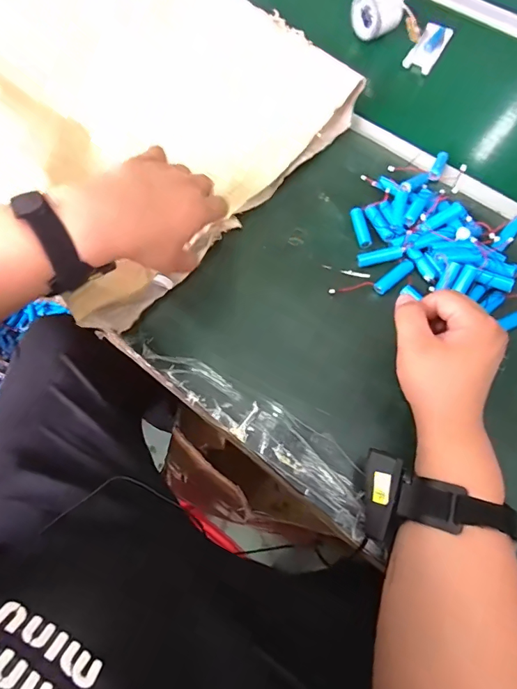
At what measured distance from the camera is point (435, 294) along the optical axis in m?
0.375

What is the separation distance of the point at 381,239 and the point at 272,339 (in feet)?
0.580

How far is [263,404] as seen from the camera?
42.8 centimetres

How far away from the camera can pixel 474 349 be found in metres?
0.336

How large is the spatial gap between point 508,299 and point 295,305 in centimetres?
23.0

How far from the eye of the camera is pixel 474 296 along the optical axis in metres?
0.470

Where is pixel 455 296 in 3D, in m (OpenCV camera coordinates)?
(0.168, -0.041, 0.365)

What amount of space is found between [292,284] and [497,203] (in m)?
0.262

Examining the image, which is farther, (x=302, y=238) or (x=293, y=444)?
(x=302, y=238)

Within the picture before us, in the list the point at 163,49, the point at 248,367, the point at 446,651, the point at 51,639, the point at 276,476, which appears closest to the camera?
the point at 51,639

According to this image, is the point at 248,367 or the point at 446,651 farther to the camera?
the point at 248,367

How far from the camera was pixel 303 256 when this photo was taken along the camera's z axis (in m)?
0.500

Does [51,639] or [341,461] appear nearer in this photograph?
[51,639]

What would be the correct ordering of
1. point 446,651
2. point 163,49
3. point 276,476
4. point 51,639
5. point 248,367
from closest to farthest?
point 51,639
point 446,651
point 276,476
point 248,367
point 163,49

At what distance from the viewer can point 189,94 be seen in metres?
0.718

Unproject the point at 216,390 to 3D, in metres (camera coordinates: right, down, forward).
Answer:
(-0.043, 0.047, 0.437)

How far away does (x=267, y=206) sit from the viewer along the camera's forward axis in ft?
1.735

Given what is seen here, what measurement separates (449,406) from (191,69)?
0.670m

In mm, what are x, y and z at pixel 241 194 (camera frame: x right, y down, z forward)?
(-21, -183, 521)

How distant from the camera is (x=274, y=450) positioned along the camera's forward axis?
1.353ft

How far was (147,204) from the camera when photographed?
0.336 meters

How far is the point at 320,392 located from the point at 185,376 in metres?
0.145

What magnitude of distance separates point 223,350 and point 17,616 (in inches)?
11.56
